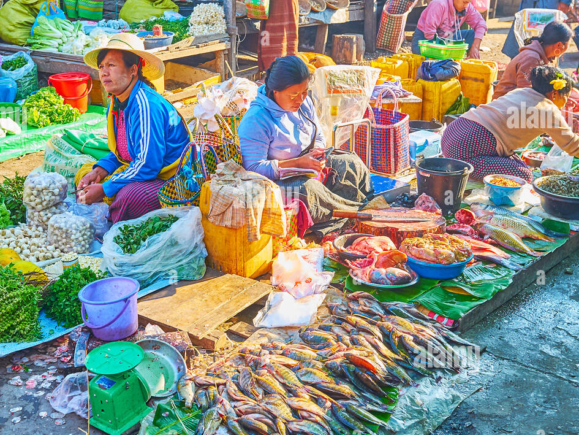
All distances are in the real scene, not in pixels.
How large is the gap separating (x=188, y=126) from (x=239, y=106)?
1.52ft

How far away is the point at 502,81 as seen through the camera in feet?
23.7

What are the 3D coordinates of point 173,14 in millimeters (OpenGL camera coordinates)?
(-1529, 2674, -9125)

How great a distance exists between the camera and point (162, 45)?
8248 millimetres

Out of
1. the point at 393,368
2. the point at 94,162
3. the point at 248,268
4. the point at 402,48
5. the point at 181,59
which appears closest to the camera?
the point at 393,368

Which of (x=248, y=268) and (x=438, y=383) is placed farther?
(x=248, y=268)

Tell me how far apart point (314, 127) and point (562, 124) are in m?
2.07

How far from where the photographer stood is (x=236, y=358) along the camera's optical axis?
144 inches

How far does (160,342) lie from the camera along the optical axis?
11.9 feet

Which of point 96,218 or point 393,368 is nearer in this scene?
point 393,368

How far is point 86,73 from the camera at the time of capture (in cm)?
800

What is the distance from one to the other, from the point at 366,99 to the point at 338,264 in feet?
7.13

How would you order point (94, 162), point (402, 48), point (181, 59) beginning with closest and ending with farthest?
point (94, 162) → point (181, 59) → point (402, 48)

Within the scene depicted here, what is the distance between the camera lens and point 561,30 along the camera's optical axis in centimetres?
682

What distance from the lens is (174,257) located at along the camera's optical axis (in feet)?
14.3

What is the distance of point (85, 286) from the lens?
155 inches

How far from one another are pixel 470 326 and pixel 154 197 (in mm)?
2266

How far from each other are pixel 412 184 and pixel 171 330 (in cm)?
323

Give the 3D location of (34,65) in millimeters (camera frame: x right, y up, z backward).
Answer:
(-2962, 1759, -7976)

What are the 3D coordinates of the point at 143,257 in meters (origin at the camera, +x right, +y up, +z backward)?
(-0.90, -0.25, -4.25)

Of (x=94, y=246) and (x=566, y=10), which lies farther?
(x=566, y=10)

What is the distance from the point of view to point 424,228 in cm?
490

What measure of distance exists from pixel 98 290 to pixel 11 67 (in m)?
5.06
